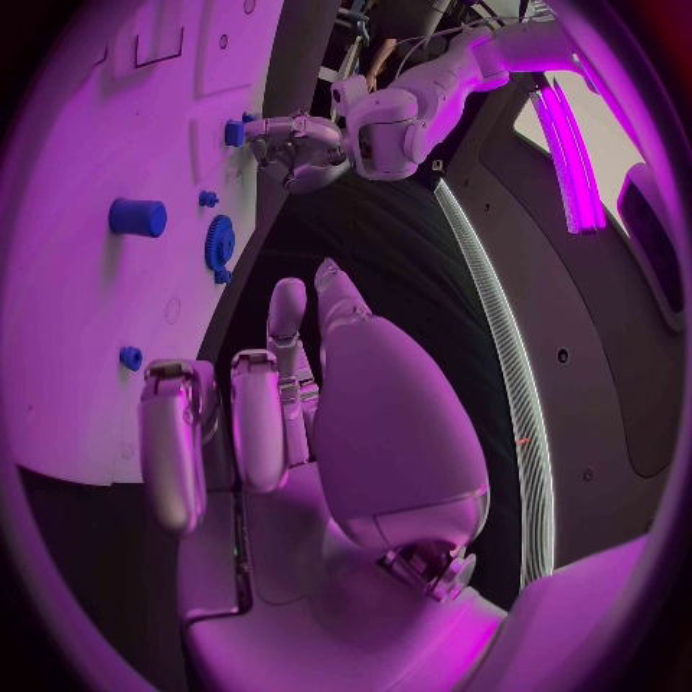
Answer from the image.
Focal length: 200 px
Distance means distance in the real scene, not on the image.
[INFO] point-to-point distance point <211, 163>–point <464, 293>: 84.9in.
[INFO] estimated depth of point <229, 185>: 7.9in.
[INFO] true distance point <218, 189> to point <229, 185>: 1.2in.
